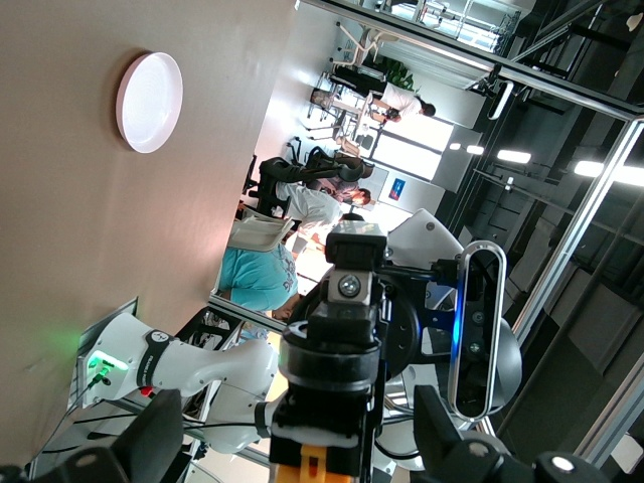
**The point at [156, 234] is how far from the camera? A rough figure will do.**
0.91 metres

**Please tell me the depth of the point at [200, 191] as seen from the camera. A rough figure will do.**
1.06 metres

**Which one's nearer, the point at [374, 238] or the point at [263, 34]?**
the point at [374, 238]

